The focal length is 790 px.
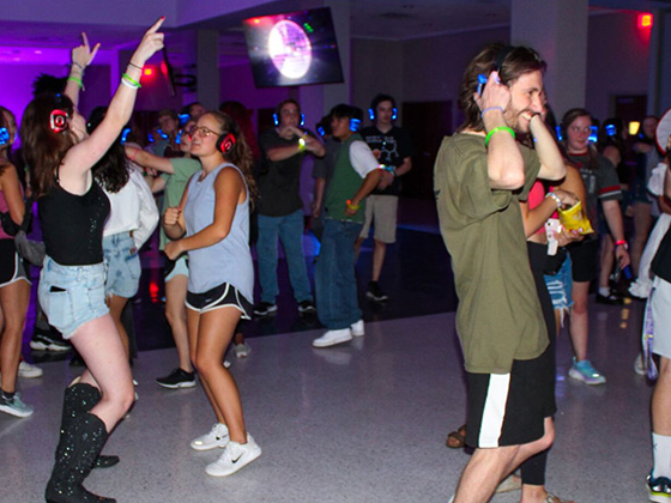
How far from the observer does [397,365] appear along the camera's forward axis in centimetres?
496

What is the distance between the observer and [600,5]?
38.3 feet

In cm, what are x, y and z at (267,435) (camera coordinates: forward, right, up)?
(379, -33, -89)

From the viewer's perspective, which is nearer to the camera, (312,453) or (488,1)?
(312,453)

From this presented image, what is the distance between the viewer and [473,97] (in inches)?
95.4

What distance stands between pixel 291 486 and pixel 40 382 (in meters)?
2.02

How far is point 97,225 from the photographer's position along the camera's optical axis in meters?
2.92

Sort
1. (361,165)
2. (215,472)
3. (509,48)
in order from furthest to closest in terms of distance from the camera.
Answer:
(361,165) > (215,472) > (509,48)

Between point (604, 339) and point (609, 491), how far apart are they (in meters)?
2.53

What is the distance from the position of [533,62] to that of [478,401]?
1.03 meters

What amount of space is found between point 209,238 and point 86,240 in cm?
52

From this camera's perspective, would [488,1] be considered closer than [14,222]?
No

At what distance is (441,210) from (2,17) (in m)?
12.5

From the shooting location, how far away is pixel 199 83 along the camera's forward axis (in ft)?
45.5

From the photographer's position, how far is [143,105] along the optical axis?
16355 mm

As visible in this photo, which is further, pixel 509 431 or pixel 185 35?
pixel 185 35

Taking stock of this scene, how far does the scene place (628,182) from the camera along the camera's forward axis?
1020cm

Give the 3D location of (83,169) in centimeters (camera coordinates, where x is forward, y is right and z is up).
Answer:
(274, -89, 29)

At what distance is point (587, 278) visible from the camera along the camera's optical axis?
4644mm

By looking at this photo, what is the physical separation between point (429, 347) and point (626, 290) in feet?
8.63

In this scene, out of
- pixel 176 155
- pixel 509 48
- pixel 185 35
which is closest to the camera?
pixel 509 48

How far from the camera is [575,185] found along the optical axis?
11.8 feet

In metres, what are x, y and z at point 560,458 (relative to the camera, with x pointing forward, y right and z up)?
(3.59, 1.00, -0.92)
